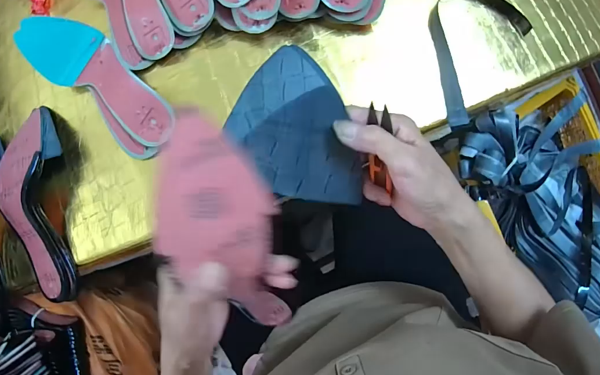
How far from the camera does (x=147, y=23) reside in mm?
358

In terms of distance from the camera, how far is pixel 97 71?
1.200ft

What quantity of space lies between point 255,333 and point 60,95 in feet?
1.395

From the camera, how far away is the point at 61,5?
406 millimetres

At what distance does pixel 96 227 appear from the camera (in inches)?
14.83

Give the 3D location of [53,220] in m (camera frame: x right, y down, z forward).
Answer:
(-0.318, 0.045, 0.386)

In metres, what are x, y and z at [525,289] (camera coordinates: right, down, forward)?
(0.217, 0.096, 0.282)

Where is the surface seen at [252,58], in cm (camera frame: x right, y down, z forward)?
(-5.1, -14.2, 37.7)

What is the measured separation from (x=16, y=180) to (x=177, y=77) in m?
0.233

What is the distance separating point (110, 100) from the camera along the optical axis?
362 mm

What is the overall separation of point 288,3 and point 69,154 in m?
0.322

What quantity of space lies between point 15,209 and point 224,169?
313 mm

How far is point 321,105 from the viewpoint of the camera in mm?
264

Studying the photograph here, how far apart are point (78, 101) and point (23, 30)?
12.9 cm

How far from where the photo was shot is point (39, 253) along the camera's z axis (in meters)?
0.351

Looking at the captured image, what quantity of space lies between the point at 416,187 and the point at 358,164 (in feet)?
0.200

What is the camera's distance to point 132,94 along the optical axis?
36.0 cm

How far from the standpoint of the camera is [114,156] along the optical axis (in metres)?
0.379
